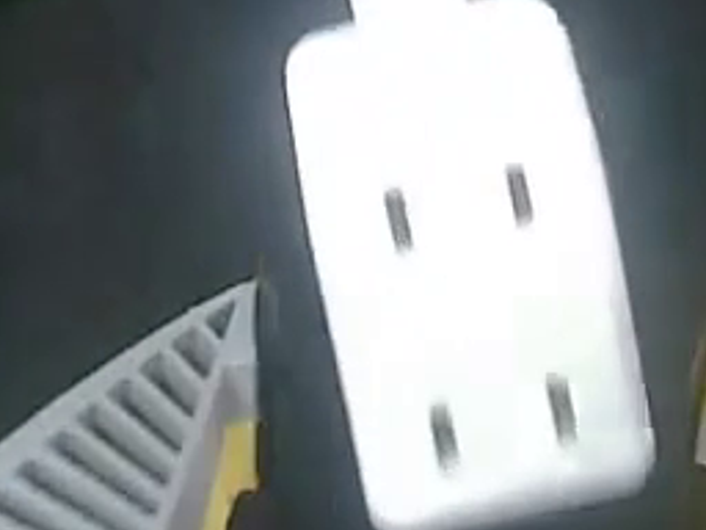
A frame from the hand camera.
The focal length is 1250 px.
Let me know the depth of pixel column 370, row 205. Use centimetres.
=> 12.1 cm
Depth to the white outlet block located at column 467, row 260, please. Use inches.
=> 4.8 in
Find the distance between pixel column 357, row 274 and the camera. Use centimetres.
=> 12.2 cm
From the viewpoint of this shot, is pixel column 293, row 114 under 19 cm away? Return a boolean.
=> True
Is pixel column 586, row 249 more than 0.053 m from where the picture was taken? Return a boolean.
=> True
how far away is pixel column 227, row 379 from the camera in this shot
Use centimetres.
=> 11.5 cm
